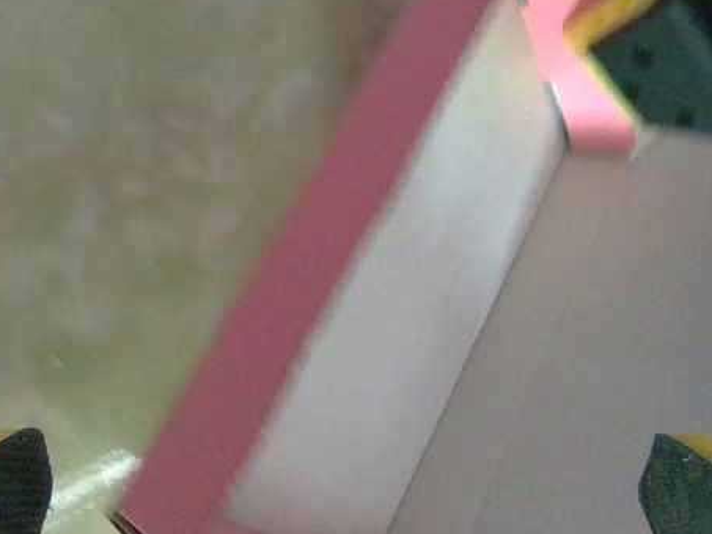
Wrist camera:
Question: Which is at less depth: the spot at x=450, y=357 or the spot at x=393, y=107?
Answer: spot at x=393, y=107

Question: Which is at less depth: the spot at x=293, y=30 or the spot at x=555, y=269?
Answer: spot at x=293, y=30

Question: Which is at less depth: the spot at x=32, y=473 or the spot at x=143, y=384?
Answer: spot at x=32, y=473

Question: Estimate how far from the lens the spot at x=187, y=228 is. Use m.
Answer: 0.177

Question: In the actual world, the spot at x=32, y=473 is how far from the spot at x=187, y=228 in m?
Answer: 0.097

